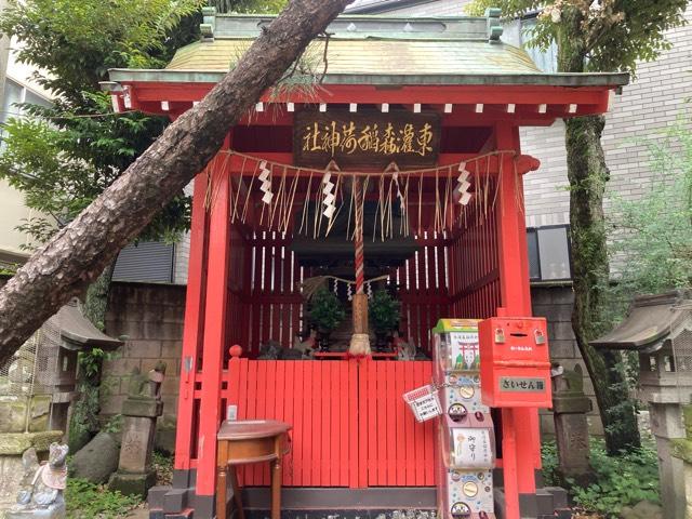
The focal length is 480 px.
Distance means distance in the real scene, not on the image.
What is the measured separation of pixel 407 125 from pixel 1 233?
9.00 meters

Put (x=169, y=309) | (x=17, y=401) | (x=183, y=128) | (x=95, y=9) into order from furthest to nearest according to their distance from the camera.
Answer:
(x=169, y=309), (x=95, y=9), (x=17, y=401), (x=183, y=128)

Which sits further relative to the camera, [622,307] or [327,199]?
[622,307]

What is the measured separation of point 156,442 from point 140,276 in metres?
4.48

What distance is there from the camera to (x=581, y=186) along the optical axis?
6.89 meters

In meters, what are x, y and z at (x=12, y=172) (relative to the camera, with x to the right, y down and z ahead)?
(-4.94, -1.29, 7.07)

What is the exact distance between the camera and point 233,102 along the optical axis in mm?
2691

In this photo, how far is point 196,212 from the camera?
5238 millimetres

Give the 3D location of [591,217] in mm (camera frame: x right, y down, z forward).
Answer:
(3530, -597, 6855)

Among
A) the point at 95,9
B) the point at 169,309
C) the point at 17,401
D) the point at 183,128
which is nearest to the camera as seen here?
the point at 183,128

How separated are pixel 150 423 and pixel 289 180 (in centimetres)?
368

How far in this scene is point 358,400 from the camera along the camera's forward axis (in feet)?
16.9

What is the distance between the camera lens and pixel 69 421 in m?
6.92

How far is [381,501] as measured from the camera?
4.93 metres

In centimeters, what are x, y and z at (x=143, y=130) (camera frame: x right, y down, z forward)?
(-296, -189, 698)

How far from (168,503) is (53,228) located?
677cm

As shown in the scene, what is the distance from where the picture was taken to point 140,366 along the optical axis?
311 inches

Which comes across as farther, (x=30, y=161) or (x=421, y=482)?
(x=30, y=161)

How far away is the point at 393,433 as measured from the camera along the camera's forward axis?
5.08 metres

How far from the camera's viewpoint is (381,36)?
6.26 m

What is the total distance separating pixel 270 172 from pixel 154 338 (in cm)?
424

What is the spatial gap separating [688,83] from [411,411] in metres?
8.72

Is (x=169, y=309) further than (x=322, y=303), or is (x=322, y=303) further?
(x=169, y=309)
